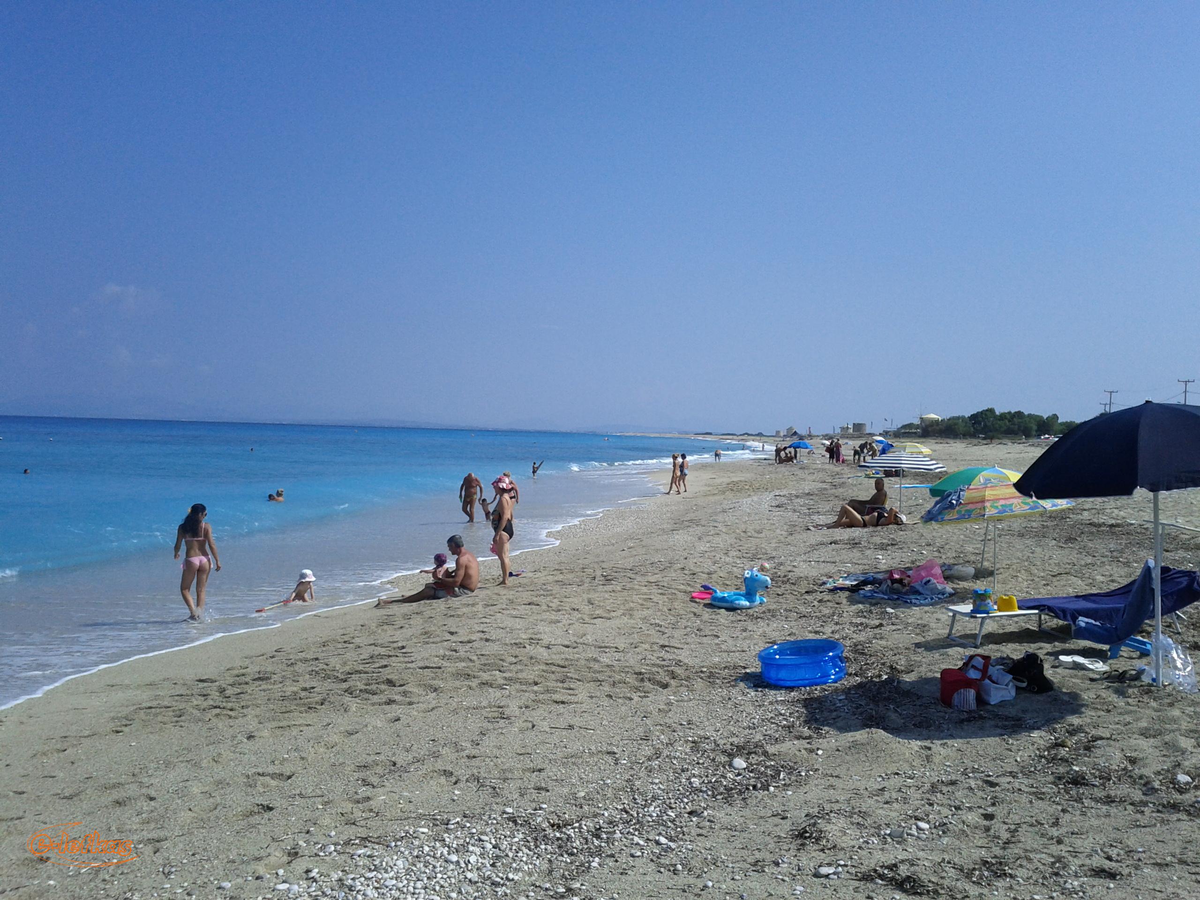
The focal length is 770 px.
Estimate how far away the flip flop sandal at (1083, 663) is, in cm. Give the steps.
Endpoints: (1057, 659), (1109, 666)
True size ≈ 39.0 cm
Size in pixels = √((1109 − 1057)² + (666 − 659)²) = 52 px
Distance = focal length × true size ÷ size in pixels = 770 × 39.0 ÷ 52 = 577.5 cm
